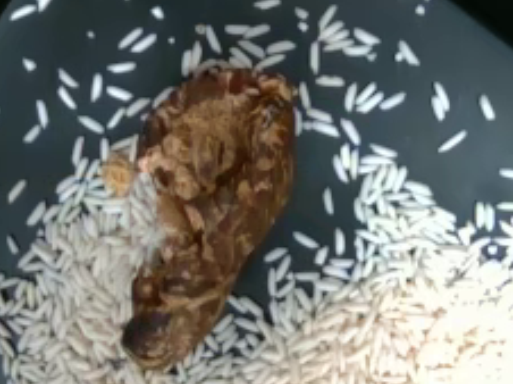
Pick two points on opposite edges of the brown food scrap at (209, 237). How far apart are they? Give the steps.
Actual size ≈ 5.8 cm
Edges: (201, 339), (223, 70)
Apparent size = sqrt((223 - 201)^2 + (339 - 70)^2) = 270 px
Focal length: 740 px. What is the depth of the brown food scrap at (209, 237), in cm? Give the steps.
Depth = focal length * actual size / apparent size = 740 * 5.8 / 270 = 15.9 cm
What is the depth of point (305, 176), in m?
0.174
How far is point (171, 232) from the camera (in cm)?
15.4
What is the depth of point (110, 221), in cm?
18.1
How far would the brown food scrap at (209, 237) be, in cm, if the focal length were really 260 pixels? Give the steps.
Depth = focal length * actual size / apparent size = 260 * 5.8 / 270 = 5.6 cm
